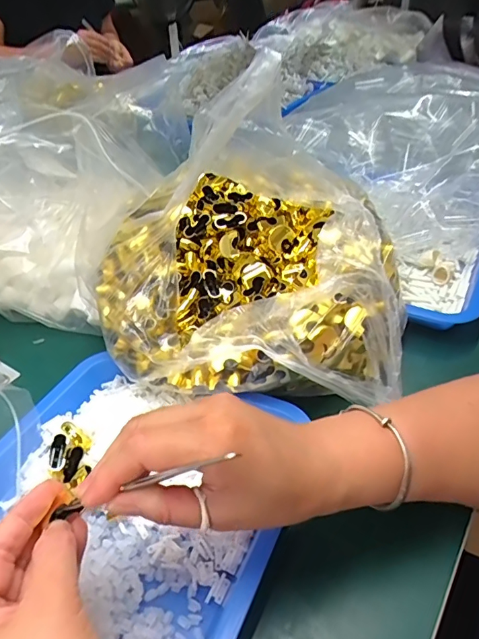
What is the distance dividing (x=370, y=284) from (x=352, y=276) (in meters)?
0.017

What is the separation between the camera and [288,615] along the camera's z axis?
0.910 feet

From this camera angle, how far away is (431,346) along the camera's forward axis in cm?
46.2

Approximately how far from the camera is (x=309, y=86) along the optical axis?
1.011 m

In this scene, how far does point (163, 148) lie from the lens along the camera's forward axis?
23.66 inches

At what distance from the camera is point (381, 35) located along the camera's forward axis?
1.202 m

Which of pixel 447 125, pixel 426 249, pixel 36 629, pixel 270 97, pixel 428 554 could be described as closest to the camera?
pixel 36 629

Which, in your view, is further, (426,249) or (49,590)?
(426,249)

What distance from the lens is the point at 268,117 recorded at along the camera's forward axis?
0.366 meters

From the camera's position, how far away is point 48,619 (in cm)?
19.5

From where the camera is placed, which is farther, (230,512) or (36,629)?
(230,512)

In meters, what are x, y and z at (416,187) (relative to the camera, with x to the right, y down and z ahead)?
(0.225, -0.168, 0.581)

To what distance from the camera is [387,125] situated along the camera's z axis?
633 millimetres

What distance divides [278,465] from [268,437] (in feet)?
0.048

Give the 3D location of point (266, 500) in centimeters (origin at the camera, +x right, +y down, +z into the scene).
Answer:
(1.4, 9.0, 22.7)

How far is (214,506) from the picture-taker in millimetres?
234

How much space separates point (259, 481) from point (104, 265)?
0.311 m

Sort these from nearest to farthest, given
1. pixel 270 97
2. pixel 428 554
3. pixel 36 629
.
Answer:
pixel 36 629, pixel 428 554, pixel 270 97

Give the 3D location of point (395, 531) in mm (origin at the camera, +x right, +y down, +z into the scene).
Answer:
(105, 142, 308)

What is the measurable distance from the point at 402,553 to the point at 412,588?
20 mm

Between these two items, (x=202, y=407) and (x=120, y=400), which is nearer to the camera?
(x=202, y=407)

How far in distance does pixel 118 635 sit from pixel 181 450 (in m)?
0.138

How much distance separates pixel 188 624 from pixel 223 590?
2.7cm
